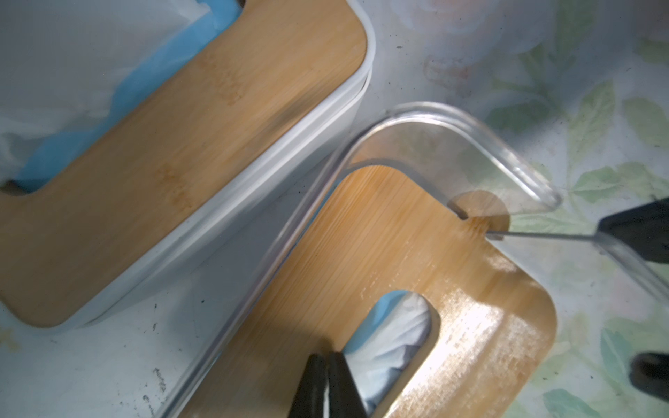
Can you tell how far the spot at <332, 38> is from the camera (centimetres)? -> 8.6
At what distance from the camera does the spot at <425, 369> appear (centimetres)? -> 9.5
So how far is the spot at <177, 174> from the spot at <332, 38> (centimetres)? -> 7.4
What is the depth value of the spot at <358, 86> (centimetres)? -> 9.1
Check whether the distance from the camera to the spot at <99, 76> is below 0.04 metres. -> No.
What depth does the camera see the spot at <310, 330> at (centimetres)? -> 9.0
